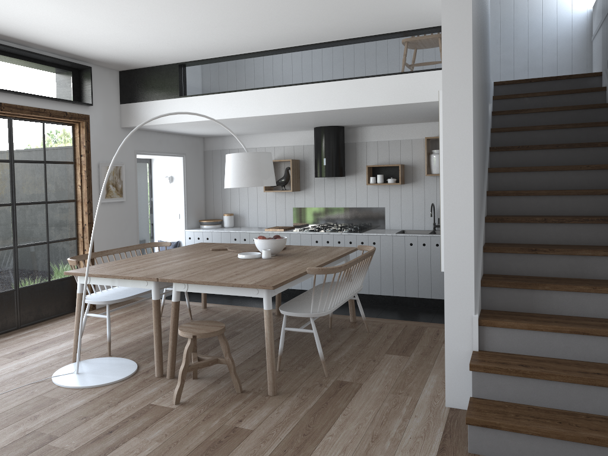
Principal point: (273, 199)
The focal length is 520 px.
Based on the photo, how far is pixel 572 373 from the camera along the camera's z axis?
279 centimetres

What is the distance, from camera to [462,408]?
3243mm

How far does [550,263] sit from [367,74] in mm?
2602

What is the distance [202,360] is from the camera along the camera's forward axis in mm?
3580

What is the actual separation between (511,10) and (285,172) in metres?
3.49

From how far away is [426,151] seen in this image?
6548 millimetres

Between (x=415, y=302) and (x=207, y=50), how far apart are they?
3.83 meters

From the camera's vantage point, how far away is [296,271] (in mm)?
3995

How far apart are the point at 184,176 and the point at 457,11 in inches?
207

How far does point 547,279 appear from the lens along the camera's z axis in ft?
11.2

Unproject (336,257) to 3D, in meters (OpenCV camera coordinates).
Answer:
(0.56, 0.51, 4.66)

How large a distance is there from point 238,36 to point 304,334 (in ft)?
9.56

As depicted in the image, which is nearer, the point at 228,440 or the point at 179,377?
the point at 228,440

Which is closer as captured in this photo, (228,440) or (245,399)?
(228,440)

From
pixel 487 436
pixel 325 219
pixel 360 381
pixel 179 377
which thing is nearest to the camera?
pixel 487 436

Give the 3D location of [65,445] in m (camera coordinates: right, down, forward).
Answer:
(-1.15, 1.36, 2.92)

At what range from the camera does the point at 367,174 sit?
272 inches

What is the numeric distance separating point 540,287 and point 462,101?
50.0 inches

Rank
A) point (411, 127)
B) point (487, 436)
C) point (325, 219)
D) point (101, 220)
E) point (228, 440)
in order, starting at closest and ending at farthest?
point (487, 436) → point (228, 440) → point (101, 220) → point (411, 127) → point (325, 219)

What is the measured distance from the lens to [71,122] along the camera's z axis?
588cm

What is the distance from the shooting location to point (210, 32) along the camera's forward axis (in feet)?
16.2

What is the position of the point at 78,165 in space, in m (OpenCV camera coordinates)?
(-2.24, -0.39, 6.01)

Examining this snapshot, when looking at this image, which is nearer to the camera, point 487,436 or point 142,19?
point 487,436
